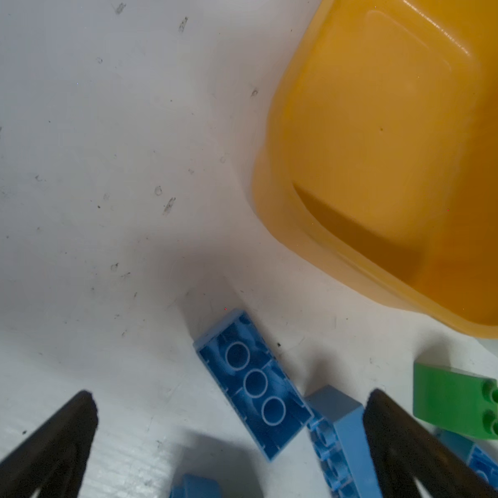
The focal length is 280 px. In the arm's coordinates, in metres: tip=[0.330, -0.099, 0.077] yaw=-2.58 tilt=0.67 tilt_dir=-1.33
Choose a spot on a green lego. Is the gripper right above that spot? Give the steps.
Green lego: at (452, 401)
Going straight down, the gripper lands at: (203, 369)
Offset right in the image ≈ 0.152 m
Offset up in the image ≈ -0.027 m
Image right, in the arm's axes = (cos(yaw), sin(yaw)) = (cos(-2.58), sin(-2.58)) = (-0.846, -0.533)
Image up, in the arm's axes = (-sin(yaw), cos(yaw)) = (0.533, -0.846)
Move = offset right × image right + offset up × image up = 0.152 × (-0.846, -0.533) + (-0.027) × (0.533, -0.846) = (-0.143, -0.058) m
Target = tip + move = (0.330, -0.099) + (-0.143, -0.058) = (0.187, -0.157) m
Distance to move = √((-0.143)² + (-0.058)²) = 0.154 m
Lined up (within 0.02 m)? 0.154 ≥ 0.02, so no
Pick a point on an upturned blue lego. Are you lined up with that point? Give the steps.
Upturned blue lego: at (256, 383)
Going straight down, the gripper lands at: (203, 369)
Offset right in the image ≈ 0.028 m
Offset up in the image ≈ -0.008 m
Image right, in the arm's axes = (cos(yaw), sin(yaw)) = (cos(-2.58), sin(-2.58)) = (-0.846, -0.533)
Image up, in the arm's axes = (-sin(yaw), cos(yaw)) = (0.533, -0.846)
Move = offset right × image right + offset up × image up = 0.028 × (-0.846, -0.533) + (-0.008) × (0.533, -0.846) = (-0.028, -0.008) m
Target = tip + move = (0.330, -0.099) + (-0.028, -0.008) = (0.302, -0.107) m
Distance to move = √((-0.028)² + (-0.008)²) = 0.029 m
Lined up (within 0.02 m)? 0.029 ≥ 0.02, so no
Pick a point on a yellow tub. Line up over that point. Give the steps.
Yellow tub: at (413, 151)
Going straight down, the gripper lands at: (203, 369)
Offset right in the image ≈ 0.161 m
Offset up in the image ≈ 0.132 m
Image right, in the arm's axes = (cos(yaw), sin(yaw)) = (cos(-2.58), sin(-2.58)) = (-0.846, -0.533)
Image up, in the arm's axes = (-sin(yaw), cos(yaw)) = (0.533, -0.846)
Move = offset right × image right + offset up × image up = 0.161 × (-0.846, -0.533) + 0.132 × (0.533, -0.846) = (-0.066, -0.197) m
Target = tip + move = (0.330, -0.099) + (-0.066, -0.197) = (0.264, -0.296) m
Distance to move = √((-0.066)² + (-0.197)²) = 0.208 m
Already lined up (within 0.02 m)? 0.208 ≥ 0.02, so no
